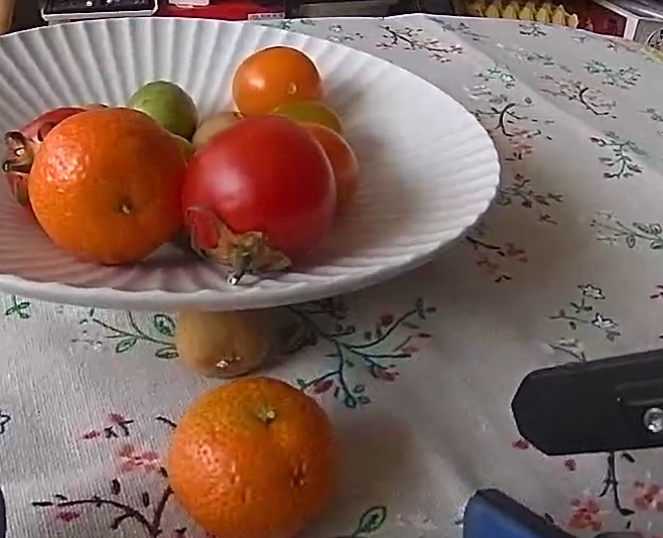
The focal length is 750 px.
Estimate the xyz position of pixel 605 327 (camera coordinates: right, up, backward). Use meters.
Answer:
(0.091, -0.018, -0.238)

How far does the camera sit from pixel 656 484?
0.184 m

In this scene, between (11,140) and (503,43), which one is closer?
(11,140)

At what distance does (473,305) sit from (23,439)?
141 millimetres

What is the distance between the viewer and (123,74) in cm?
29.3

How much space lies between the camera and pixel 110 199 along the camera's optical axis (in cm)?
17.6

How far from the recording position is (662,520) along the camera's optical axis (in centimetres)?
17.4

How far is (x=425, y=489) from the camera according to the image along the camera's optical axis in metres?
0.176

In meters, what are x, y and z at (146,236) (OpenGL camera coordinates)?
(-0.046, 0.008, -0.184)

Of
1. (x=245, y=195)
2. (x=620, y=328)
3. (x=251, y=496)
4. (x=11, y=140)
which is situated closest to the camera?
(x=251, y=496)

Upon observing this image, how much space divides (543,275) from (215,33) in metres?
0.170

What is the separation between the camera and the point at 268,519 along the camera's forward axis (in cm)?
14.5

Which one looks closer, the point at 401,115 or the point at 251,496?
the point at 251,496

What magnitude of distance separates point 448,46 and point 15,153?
1.020 feet

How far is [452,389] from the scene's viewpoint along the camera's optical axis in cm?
20.5

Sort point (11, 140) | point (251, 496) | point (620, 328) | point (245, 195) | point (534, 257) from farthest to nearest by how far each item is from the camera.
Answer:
point (534, 257), point (620, 328), point (11, 140), point (245, 195), point (251, 496)

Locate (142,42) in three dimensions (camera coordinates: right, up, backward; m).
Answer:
(-0.079, 0.098, -0.305)

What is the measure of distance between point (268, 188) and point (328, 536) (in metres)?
0.081

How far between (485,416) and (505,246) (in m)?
0.090

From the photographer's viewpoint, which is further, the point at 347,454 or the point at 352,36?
the point at 352,36

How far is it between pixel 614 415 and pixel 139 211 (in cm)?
11.9

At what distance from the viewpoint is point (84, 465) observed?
167mm

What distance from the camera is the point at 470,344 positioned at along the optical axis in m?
0.222
